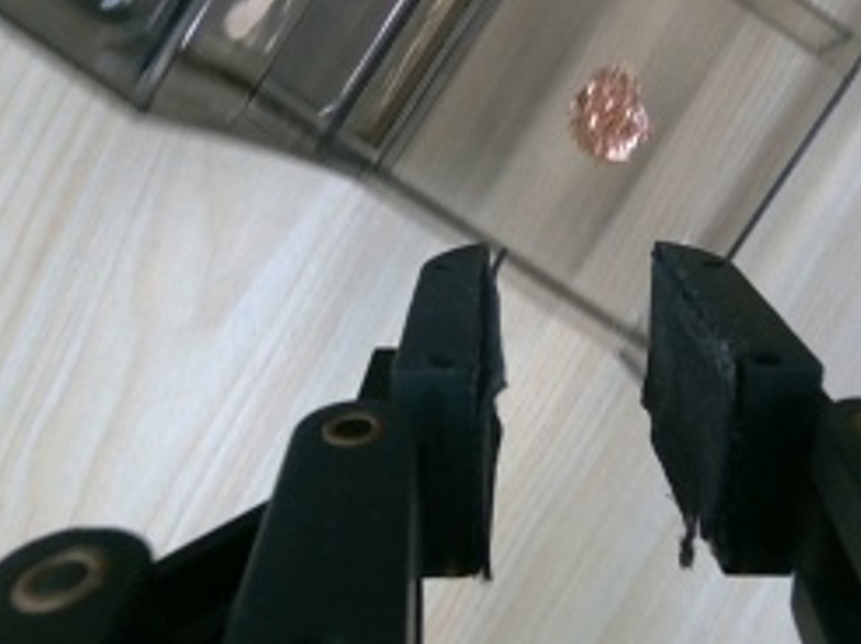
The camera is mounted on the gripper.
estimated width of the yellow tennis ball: can't see any yellow tennis ball
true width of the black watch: not found
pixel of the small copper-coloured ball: (610, 113)
